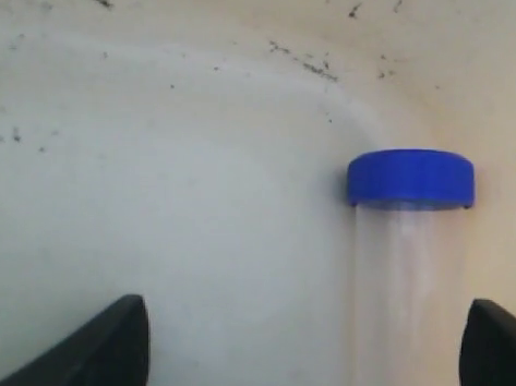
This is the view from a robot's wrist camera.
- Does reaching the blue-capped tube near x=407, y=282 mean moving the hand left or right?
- Right.
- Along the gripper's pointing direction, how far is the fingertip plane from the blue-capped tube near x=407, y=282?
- Approximately 1 in.
